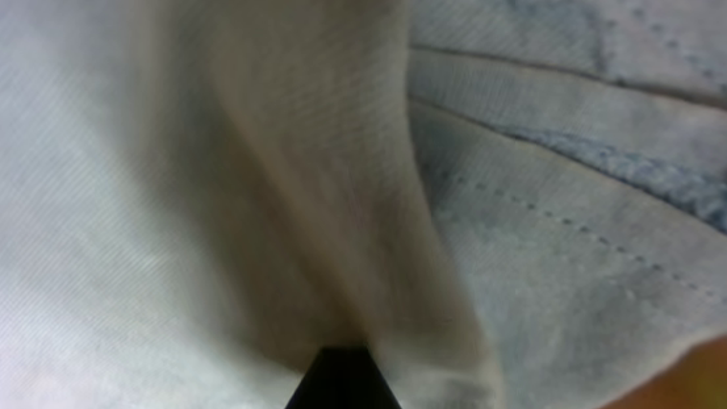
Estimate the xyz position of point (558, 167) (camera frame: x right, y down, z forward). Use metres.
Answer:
(0.034, -0.006, 0.077)

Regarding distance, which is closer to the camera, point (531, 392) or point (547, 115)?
point (547, 115)

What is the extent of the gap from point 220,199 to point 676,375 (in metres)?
0.103

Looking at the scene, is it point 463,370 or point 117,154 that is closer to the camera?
point 117,154

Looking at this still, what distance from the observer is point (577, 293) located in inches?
3.35

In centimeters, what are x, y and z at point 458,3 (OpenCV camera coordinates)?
(1.4, -3.0, 6.5)

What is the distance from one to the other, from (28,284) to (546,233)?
0.103 metres

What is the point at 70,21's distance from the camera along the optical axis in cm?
6.1

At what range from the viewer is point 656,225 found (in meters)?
0.080

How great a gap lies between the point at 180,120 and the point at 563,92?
64 mm

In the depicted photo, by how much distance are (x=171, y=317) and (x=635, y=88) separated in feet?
0.317

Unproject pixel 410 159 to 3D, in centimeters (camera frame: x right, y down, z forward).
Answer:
(0.8, -0.8, 7.4)

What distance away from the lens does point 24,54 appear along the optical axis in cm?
6.3

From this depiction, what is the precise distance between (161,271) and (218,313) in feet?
0.048

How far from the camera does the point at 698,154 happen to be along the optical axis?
7.4cm

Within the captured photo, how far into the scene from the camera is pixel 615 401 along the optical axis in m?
0.100

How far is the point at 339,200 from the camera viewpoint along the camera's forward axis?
78 millimetres

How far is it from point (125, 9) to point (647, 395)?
12.8 cm

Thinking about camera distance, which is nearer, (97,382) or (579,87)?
(579,87)

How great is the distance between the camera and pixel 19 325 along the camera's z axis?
0.288ft

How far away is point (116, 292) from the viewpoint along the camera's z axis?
85mm
